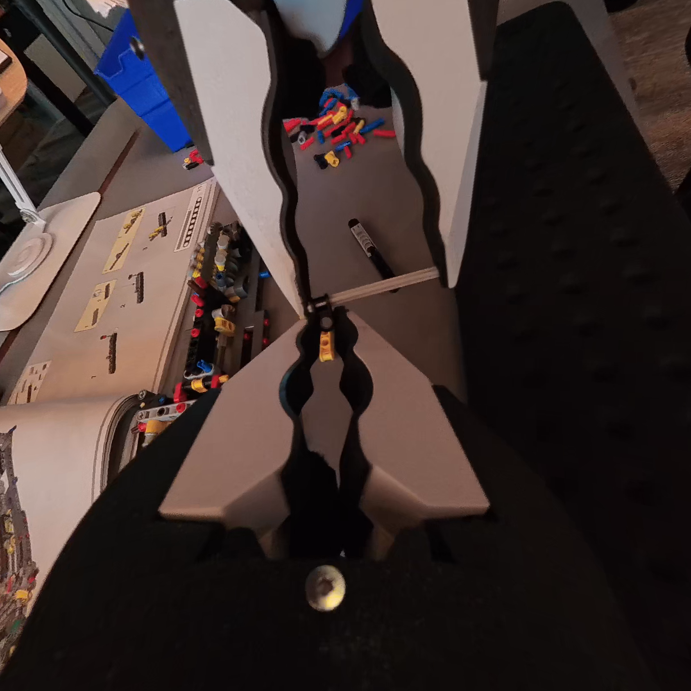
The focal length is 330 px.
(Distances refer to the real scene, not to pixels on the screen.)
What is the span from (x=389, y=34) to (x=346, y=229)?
0.168 m

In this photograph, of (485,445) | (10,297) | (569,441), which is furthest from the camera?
(10,297)

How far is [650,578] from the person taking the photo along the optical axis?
0.106 metres

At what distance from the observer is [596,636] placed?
4.8cm

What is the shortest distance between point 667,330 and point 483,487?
0.123 metres

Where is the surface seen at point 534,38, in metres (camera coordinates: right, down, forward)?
(0.135, -0.220, 0.255)

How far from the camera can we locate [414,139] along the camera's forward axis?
0.112 m

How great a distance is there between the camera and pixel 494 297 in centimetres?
17.2

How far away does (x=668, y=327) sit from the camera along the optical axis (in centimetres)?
13.6

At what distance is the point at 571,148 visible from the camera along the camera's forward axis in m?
0.195

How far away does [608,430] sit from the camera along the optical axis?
128 millimetres

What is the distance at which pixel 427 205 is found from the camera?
12.5cm

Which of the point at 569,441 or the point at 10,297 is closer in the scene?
the point at 569,441

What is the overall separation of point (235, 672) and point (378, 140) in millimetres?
348

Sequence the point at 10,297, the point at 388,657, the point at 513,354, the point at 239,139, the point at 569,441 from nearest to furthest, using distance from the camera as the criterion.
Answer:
the point at 388,657 < the point at 239,139 < the point at 569,441 < the point at 513,354 < the point at 10,297

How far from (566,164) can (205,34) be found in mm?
187

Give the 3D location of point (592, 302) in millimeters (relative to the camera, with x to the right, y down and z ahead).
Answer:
(108, -18, 152)

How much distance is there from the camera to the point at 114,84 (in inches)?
14.31

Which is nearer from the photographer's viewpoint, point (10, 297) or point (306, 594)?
point (306, 594)

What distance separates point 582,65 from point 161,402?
34.2cm

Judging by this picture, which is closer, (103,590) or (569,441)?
(103,590)

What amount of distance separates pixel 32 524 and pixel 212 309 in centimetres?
19.0

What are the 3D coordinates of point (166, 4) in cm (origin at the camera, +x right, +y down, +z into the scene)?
(-5.0, -9.5, 9.4)
